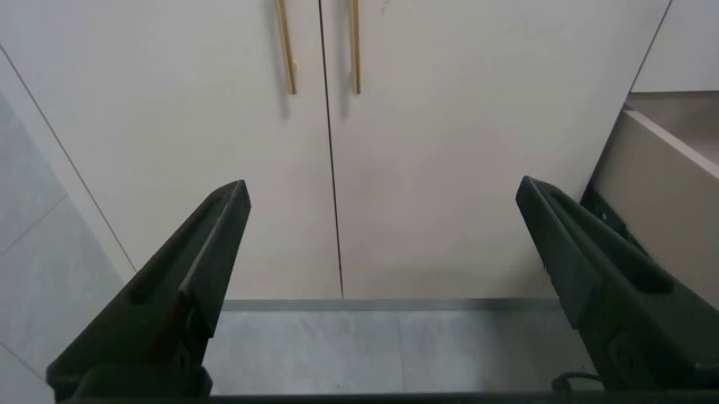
Would you say the point at (x=582, y=131) sits under 300 mm away from the camera? Answer yes or no.
No

what depth is the cupboard doors seen at (x=449, y=146) at
(in mm)
528

What's the distance to the point at (x=707, y=213) from the camera position? (in mm)
398

Which object, the point at (x=169, y=111) or the point at (x=169, y=227), has more distance to the camera?
point at (x=169, y=227)

Where along the depth axis is the point at (x=282, y=349), counting from the camera? (in mm)
794

Length of the straight line joining the cupboard doors seen at (x=449, y=146) and the point at (x=282, y=349)? (in mm)
564

